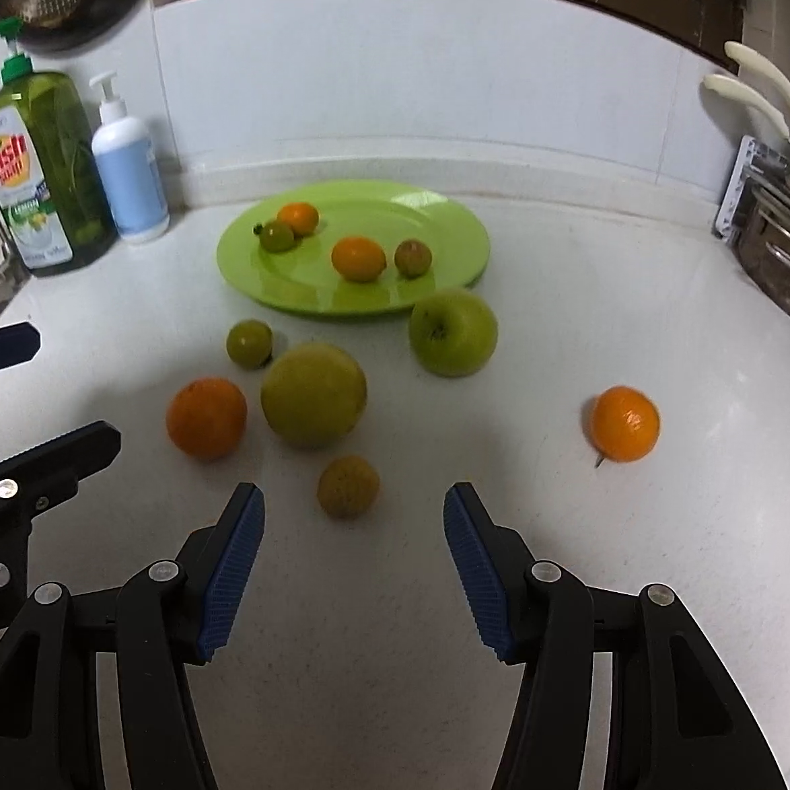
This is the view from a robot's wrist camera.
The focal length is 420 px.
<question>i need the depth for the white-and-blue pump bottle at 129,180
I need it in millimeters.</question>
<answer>317 mm</answer>
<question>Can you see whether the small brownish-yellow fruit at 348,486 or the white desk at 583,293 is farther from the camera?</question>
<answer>the white desk</answer>
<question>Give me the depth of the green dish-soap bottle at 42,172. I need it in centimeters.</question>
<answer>26.5 cm</answer>
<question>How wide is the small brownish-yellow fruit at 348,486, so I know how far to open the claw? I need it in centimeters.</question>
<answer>2.8 cm</answer>
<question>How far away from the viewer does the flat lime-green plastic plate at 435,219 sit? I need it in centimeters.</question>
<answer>34.3 cm</answer>
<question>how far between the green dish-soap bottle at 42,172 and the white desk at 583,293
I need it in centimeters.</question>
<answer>48.5 cm</answer>
